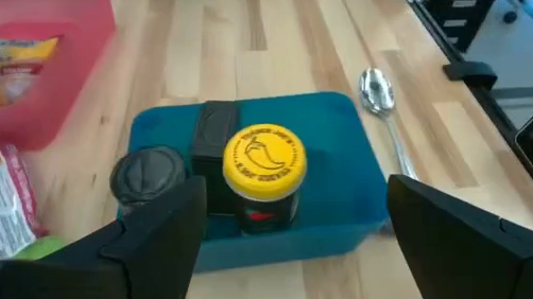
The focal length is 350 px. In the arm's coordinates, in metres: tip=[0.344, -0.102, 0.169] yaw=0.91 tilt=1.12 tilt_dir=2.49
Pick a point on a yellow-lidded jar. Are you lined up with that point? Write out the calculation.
Yellow-lidded jar: pixel (263, 176)
Going straight down, the gripper lands: below the image
Gap right in the image ≈ -0.015 m
Gap up in the image ≈ 0.055 m
Image right, in the arm's axes = (cos(yaw), sin(yaw)) = (cos(0.91), sin(0.91)) = (0.614, 0.790)
Image up, in the arm's axes = (-sin(yaw), cos(yaw)) = (-0.790, 0.614)
Move = gap right · image right + gap up · image up = -0.015 · (0.614, 0.790) + 0.055 · (-0.790, 0.614) = (-0.053, 0.022) m
Goal = tip + move = (0.344, -0.102) + (-0.053, 0.022) = (0.291, -0.080) m
Distance to move = √((-0.053)² + 0.022²) = 0.057 m
Lined up (within 0.02 m)? 0.057 ≥ 0.02, so no
